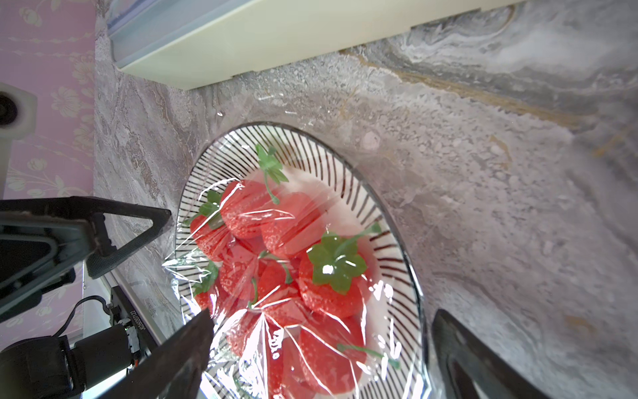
* **which nearer point x=141, y=308 vs point x=434, y=201:** point x=434, y=201
* **point x=194, y=193 depth:** 18.1 cm
* **point x=430, y=282 compared to point x=97, y=167, nearer:** point x=430, y=282
